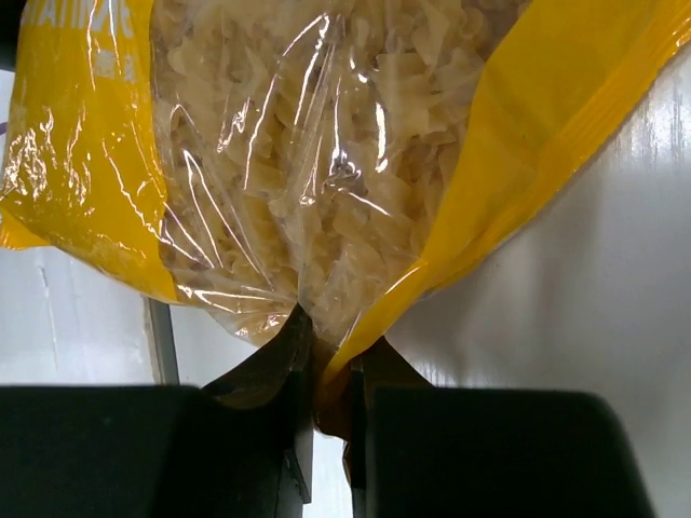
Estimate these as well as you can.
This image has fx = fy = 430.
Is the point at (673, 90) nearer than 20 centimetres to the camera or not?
yes
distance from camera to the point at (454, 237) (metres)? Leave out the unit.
0.109
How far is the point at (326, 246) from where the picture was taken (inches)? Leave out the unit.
5.1
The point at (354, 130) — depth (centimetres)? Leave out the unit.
12.9
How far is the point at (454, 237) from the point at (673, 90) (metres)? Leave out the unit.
0.065
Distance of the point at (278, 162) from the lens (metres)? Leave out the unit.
0.147
